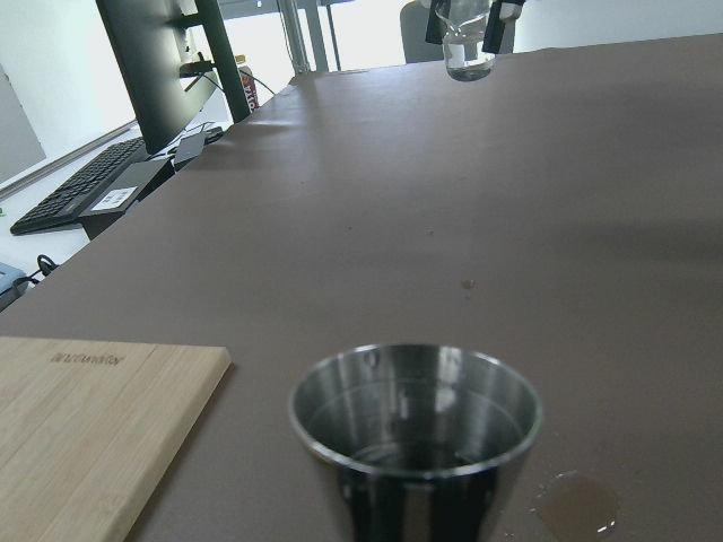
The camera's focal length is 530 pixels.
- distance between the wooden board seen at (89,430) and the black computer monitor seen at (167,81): 27.9 inches.
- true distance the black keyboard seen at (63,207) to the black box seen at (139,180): 7.2 inches.
